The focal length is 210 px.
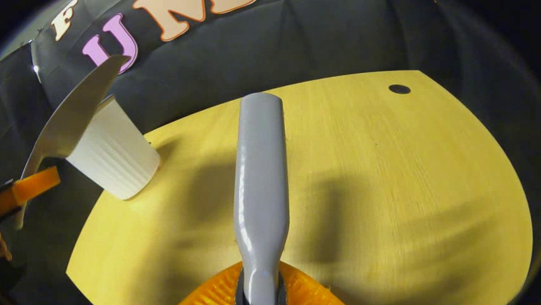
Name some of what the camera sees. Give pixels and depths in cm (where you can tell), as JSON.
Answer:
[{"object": "dustpan", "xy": [73, 116]}, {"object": "wooden table", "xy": [390, 201], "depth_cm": 18.2}, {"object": "small grey broom", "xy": [262, 183], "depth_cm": 10.5}, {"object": "bin", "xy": [114, 160], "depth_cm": 28.4}]

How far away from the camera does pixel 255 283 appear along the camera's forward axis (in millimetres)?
79

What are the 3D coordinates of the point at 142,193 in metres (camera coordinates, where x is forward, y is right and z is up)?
(0.339, -0.247, -0.077)

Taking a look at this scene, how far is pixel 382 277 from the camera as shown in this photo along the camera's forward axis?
0.126 metres

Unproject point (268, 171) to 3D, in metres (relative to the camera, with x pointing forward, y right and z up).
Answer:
(0.109, -0.001, -0.011)

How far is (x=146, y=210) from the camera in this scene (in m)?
0.291

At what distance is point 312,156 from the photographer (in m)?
0.267

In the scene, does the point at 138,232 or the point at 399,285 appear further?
the point at 138,232

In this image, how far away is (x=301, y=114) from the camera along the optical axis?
1.171 ft

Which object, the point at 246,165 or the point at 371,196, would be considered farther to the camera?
the point at 371,196

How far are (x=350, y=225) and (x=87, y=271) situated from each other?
47.5 cm

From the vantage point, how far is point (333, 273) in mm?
144

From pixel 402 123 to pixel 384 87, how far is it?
14.6 cm

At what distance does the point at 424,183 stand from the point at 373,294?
0.467ft

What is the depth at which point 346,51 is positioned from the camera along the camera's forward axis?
419mm

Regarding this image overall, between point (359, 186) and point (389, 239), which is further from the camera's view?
point (359, 186)

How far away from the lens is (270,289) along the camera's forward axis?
0.257 feet

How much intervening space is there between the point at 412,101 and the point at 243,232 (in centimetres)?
37.3
